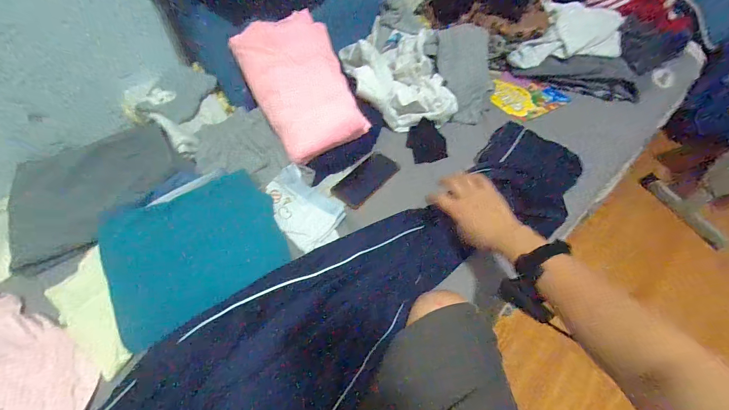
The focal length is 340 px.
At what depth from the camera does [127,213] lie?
1.847ft

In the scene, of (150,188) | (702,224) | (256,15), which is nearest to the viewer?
(150,188)

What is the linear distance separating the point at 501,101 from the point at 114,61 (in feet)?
3.065

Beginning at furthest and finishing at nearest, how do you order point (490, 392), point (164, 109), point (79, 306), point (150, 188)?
point (164, 109) → point (150, 188) → point (79, 306) → point (490, 392)

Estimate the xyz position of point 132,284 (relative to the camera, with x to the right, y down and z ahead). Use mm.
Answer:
(-361, 124, 522)

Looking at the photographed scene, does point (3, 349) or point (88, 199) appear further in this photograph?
point (88, 199)

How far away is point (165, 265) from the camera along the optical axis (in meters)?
0.556

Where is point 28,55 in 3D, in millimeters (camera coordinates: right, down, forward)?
(-646, -288, 647)

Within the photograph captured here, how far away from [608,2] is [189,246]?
49.10 inches

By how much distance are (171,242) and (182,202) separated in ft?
0.253

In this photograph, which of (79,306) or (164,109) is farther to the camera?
(164,109)

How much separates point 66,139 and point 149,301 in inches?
17.95

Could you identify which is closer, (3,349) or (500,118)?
(3,349)

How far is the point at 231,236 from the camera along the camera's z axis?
2.002ft

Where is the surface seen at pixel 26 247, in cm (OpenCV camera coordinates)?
(-58.4, 7.3, 58.0)

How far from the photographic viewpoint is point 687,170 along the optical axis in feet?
4.435

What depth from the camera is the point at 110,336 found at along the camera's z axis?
1.609ft

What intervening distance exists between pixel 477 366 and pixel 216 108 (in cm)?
73.5

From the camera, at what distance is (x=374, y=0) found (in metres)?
0.939

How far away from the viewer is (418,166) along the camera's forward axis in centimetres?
75.2

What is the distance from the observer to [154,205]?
1.924 feet

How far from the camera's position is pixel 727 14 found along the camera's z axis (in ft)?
3.515

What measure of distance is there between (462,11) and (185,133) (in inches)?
33.90
